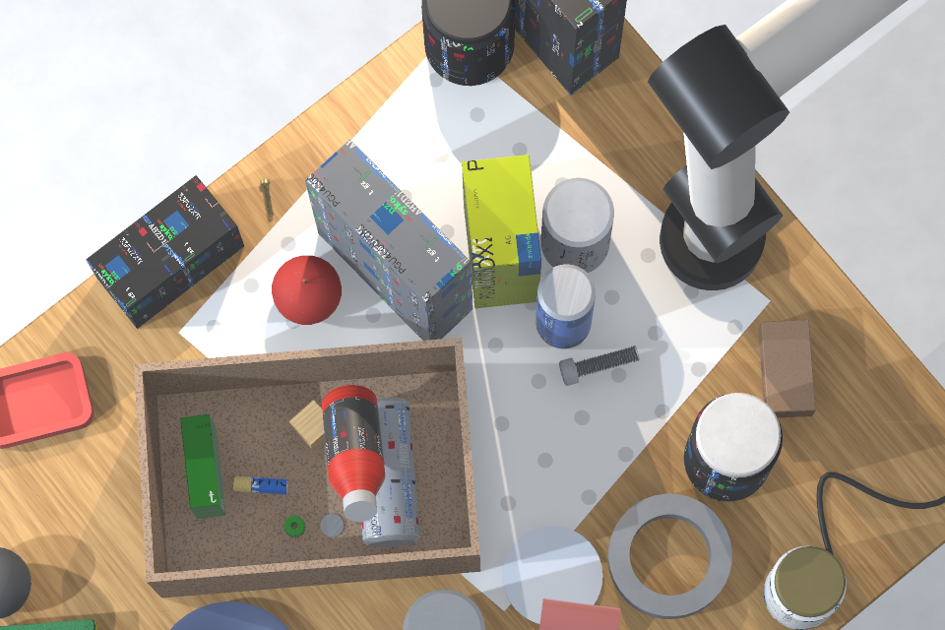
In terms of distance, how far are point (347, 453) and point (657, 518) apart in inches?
12.27

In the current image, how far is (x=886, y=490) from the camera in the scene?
2.751 meters

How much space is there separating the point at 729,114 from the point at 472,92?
66.4 cm

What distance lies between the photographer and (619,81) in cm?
283.9

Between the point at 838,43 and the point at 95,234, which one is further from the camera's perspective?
the point at 95,234

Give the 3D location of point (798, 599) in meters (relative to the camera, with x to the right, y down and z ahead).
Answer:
(0.294, 0.257, 2.632)

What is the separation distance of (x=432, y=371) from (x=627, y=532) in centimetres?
24.0

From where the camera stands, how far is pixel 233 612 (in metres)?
2.718

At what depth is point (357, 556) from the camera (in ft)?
8.598

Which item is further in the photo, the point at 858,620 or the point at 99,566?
the point at 858,620

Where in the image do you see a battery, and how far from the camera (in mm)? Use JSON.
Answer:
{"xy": [260, 484], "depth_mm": 2739}

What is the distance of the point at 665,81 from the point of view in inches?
87.74

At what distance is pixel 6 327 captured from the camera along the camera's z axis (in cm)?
357.0

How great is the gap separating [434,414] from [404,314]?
0.100m

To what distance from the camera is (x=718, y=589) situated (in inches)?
106.63

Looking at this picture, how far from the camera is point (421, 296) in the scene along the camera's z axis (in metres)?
2.589

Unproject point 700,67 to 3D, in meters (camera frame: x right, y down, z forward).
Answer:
(0.173, -0.188, 2.214)

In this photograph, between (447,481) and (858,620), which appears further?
(858,620)
